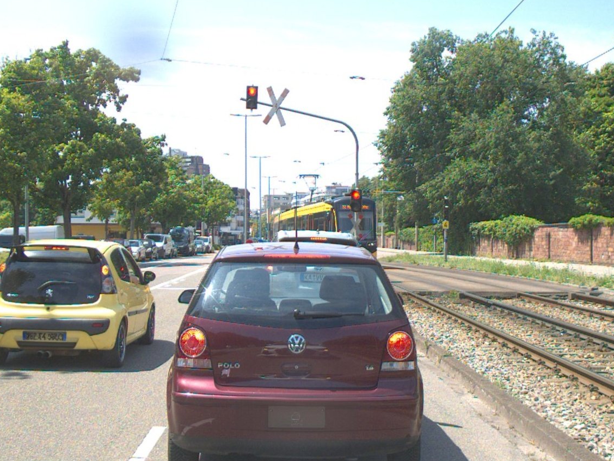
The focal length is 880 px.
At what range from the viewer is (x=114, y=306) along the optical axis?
9979 mm

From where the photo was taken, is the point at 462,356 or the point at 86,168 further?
the point at 86,168

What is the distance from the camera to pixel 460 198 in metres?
68.6

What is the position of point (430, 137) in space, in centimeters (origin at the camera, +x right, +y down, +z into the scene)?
(1109, -792, 7905)

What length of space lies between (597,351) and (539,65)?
62995 millimetres

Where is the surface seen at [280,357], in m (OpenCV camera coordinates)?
(-0.16, 0.71, 5.13)

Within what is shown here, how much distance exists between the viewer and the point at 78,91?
5377 centimetres

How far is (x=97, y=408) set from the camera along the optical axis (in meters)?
7.83

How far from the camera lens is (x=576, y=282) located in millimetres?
26654

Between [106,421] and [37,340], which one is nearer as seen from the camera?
[106,421]

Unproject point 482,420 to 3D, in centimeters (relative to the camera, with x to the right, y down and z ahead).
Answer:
(154, 159, 771)

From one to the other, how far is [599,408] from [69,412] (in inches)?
192

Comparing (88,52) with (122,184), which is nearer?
(88,52)

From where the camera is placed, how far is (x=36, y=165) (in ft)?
130

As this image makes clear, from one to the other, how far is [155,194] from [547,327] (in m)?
58.0

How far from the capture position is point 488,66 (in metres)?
69.4

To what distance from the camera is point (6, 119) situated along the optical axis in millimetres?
38878

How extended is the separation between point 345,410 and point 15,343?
5422mm

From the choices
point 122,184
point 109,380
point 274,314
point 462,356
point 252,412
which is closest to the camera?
point 252,412

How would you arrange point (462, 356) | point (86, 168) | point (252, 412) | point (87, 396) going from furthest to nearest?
1. point (86, 168)
2. point (462, 356)
3. point (87, 396)
4. point (252, 412)

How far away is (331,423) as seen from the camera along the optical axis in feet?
16.7

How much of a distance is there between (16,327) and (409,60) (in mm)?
69142

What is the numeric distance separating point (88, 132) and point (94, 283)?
42871 millimetres
